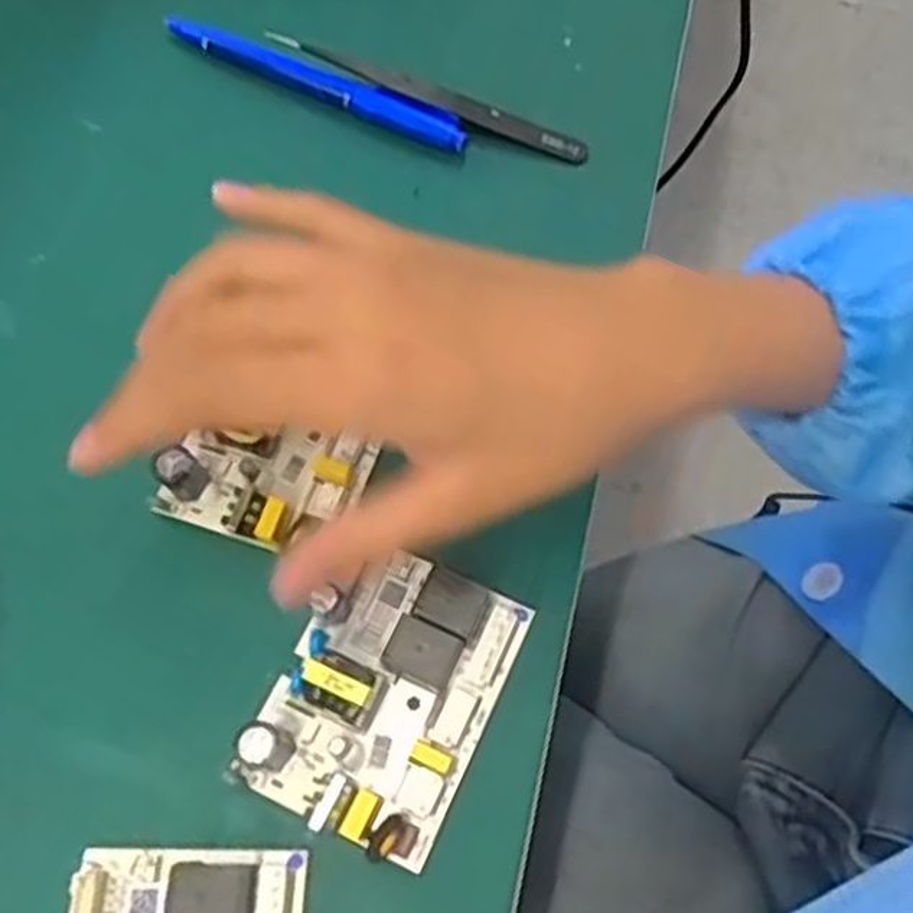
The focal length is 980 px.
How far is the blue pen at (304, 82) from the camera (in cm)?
38.9
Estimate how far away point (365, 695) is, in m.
0.275
